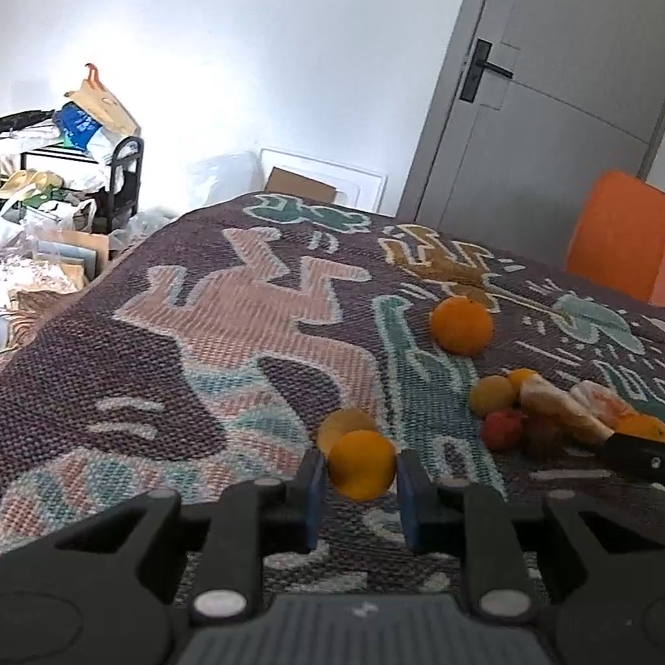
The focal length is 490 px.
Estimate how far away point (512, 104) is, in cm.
150.6
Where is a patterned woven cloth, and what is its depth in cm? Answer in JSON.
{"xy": [197, 371], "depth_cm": 24.2}
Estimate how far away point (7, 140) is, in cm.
134.2
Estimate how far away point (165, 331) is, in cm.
25.6
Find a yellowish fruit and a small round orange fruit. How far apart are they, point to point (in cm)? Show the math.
Yellowish fruit: pixel (494, 394), depth ≈ 26.9 cm
Small round orange fruit: pixel (461, 326), depth ≈ 31.9 cm
Gap across the image ≈ 4.1 cm
Depth gap = 31.9 - 26.9 = 5.0 cm
Distance = sqrt(gap across the image^2 + depth gap^2) = sqrt(4.1^2 + 5.0^2) = 6.5 cm
